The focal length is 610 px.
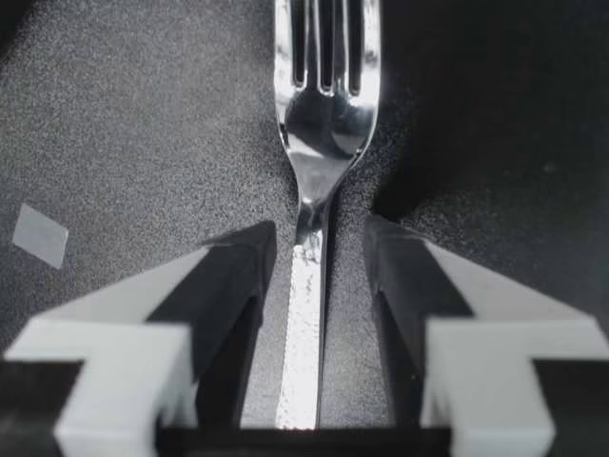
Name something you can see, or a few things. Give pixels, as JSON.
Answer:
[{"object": "fork", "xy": [324, 114]}]

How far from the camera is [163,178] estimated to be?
6.65 inches

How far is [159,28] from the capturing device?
14.9cm

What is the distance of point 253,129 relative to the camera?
0.155 meters

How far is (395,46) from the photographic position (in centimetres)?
13.7

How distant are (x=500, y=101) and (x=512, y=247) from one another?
0.125 feet

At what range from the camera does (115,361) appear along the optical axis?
63 millimetres

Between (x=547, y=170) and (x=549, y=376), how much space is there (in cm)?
9.4

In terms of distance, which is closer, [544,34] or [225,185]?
[544,34]

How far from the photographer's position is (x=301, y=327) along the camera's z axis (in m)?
0.176

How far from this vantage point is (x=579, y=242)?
14.8 cm

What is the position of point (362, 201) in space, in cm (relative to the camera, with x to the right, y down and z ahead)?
(1.6, -0.9, 15.7)

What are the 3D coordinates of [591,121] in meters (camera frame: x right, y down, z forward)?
(0.064, -0.026, 0.134)

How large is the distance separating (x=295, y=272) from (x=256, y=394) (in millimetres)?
53

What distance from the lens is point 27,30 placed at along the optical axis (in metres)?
0.159

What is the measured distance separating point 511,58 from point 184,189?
0.297 feet

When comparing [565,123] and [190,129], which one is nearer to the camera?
[565,123]

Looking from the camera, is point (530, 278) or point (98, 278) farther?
point (98, 278)
